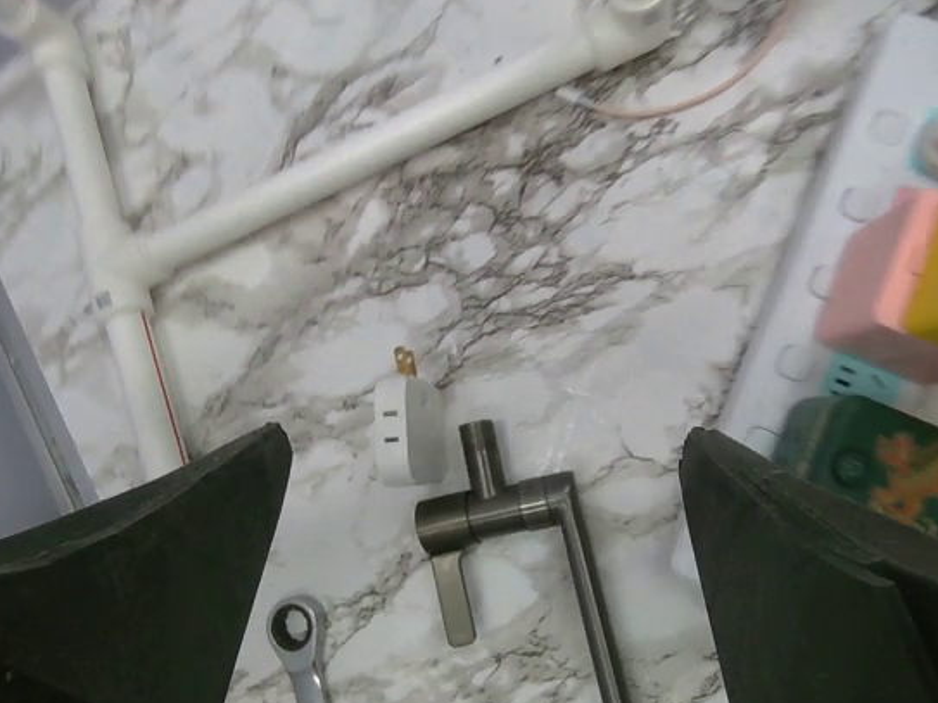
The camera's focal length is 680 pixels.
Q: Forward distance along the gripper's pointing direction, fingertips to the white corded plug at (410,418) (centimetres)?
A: ~11.2 cm.
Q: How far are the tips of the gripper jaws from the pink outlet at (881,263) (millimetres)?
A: ~205 mm.
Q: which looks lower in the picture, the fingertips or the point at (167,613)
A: The point at (167,613).
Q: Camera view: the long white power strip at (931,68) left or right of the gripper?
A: Right.
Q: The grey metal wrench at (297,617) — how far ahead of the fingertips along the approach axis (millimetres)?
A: ~56 mm.
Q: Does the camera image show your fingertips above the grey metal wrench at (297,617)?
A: Yes.
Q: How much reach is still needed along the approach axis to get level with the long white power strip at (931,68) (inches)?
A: ~9.4 in.
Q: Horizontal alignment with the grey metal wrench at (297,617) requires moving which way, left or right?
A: Left.
